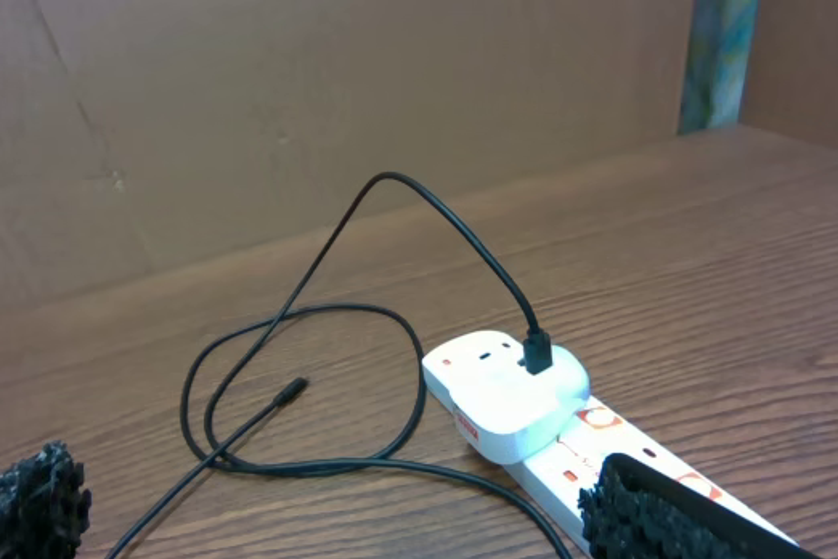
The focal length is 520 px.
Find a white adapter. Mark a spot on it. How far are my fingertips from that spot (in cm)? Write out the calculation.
Where the fingertips would meet: pixel (344, 478), depth ≈ 9.5 cm
White adapter: pixel (540, 428), depth ≈ 25.5 cm
Ahead = object depth - fingertip depth = 25.5 - 9.5 = 16.0 cm
Right of the fingertips ≈ 9.6 cm
Down from the fingertips ≈ 3.4 cm
Straight-line distance = √(ahead² + right² + down²) = √(16.0² + 9.6² + 3.4²) = 19.0 cm
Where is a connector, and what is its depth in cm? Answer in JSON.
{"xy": [536, 344], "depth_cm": 25.9}
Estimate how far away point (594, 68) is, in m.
0.591
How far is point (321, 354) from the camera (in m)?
0.420
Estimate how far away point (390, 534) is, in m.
0.274
